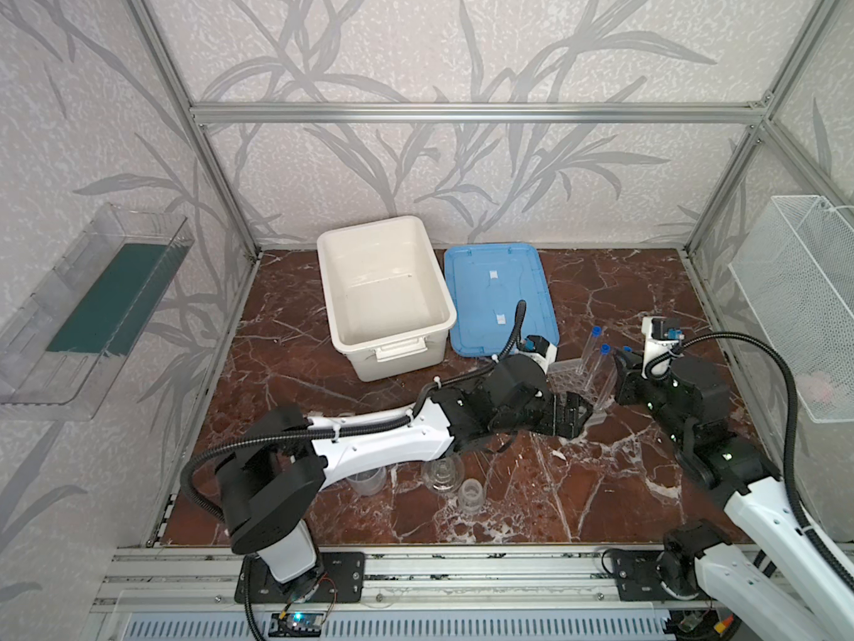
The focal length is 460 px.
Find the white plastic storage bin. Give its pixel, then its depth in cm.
(388, 304), 111.4 cm
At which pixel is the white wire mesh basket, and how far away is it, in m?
(849, 335), 0.645 m
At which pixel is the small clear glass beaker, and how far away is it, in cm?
(471, 502), 82.4 cm
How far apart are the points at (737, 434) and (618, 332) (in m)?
0.48
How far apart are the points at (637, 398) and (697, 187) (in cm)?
69.3
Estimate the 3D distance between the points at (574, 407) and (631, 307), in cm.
50.3
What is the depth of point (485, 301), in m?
1.12
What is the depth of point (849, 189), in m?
0.80
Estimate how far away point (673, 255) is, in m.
1.23
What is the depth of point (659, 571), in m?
0.74
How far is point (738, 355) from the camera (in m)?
1.09
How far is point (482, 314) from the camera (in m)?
1.09
